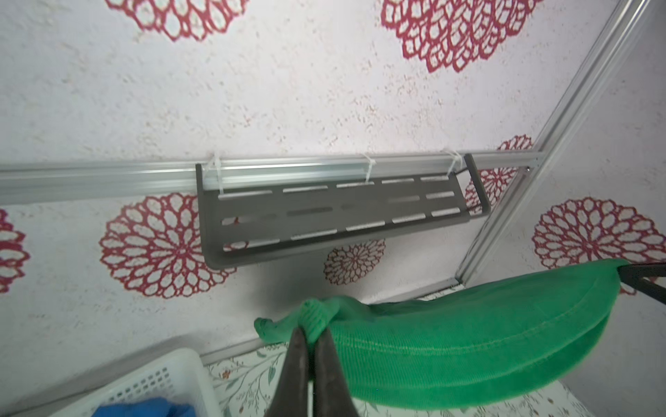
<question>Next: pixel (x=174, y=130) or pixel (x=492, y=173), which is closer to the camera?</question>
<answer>Pixel (x=174, y=130)</answer>
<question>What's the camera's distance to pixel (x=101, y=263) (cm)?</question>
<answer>Approx. 34.6 cm</answer>
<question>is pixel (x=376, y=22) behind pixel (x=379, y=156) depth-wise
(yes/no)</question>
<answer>No</answer>
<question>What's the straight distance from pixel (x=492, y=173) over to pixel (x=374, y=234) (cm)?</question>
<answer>Approx. 41.6 cm</answer>
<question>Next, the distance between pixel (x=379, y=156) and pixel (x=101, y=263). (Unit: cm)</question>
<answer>Approx. 46.0 cm</answer>
